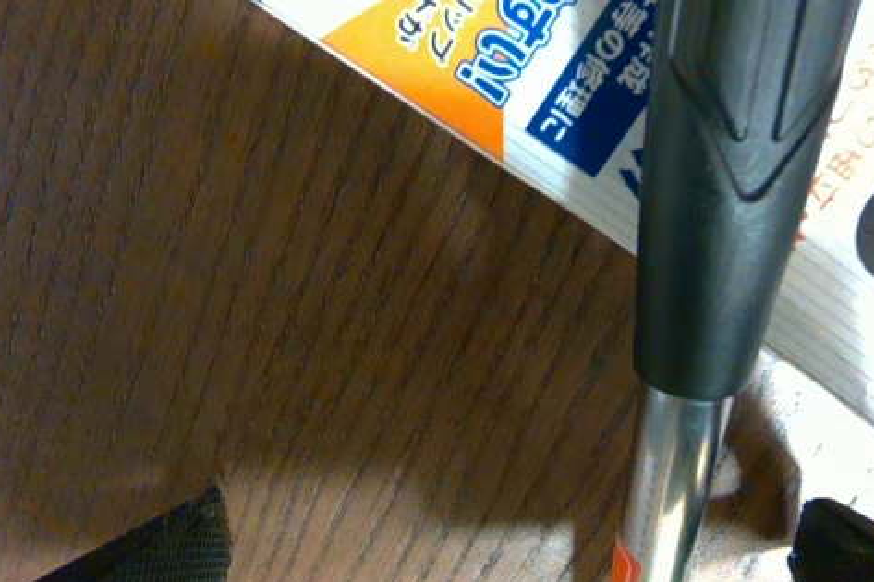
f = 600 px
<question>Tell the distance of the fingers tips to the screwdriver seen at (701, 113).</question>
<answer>~71 millimetres</answer>
